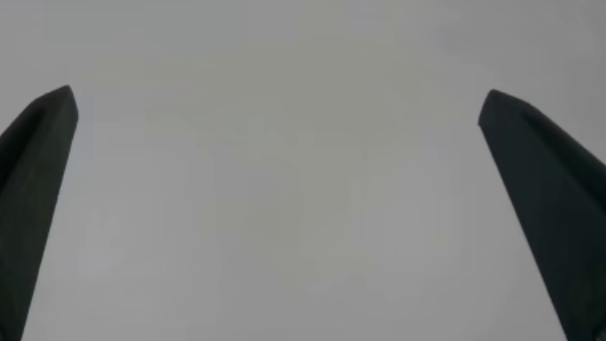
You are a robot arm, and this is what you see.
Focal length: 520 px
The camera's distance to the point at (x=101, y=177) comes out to 283 mm.
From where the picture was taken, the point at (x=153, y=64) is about 354 mm away.
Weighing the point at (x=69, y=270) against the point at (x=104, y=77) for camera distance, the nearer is the point at (x=69, y=270).
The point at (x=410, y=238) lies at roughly 275 mm from the camera.
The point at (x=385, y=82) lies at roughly 359 mm from the camera.
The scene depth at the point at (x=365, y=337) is 238 mm.
